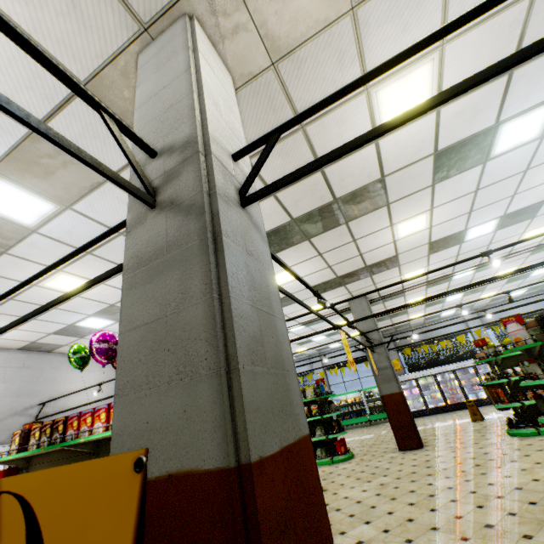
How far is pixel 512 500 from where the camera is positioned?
384cm

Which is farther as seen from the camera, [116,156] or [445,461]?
[445,461]

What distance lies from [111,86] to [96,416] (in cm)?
459

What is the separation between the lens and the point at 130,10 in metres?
2.39

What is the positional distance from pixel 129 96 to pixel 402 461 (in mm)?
9326

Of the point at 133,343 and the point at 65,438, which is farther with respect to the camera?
the point at 65,438

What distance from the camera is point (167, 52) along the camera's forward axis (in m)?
2.34

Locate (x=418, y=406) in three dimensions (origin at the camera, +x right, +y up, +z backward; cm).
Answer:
(864, -794, -1603)

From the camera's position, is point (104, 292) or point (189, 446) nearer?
point (189, 446)

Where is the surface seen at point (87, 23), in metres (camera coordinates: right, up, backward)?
(-1.63, 2.20, -2.41)

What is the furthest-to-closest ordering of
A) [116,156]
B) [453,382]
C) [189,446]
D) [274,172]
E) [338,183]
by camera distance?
[453,382], [338,183], [274,172], [116,156], [189,446]

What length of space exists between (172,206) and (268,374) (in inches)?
41.4

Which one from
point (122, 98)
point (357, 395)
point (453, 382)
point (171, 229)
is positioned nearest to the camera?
point (171, 229)

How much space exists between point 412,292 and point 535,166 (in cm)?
665

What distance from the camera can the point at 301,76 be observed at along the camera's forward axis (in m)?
3.13

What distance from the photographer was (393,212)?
588 centimetres

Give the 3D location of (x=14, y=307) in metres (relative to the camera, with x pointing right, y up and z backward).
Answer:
(-6.03, -0.82, -6.36)

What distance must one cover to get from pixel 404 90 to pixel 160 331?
4.10m

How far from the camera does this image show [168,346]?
1.20 m

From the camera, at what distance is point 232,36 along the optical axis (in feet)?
8.79

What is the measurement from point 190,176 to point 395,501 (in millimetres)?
6004

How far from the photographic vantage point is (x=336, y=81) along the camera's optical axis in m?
3.24

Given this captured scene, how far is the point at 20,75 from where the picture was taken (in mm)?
2635
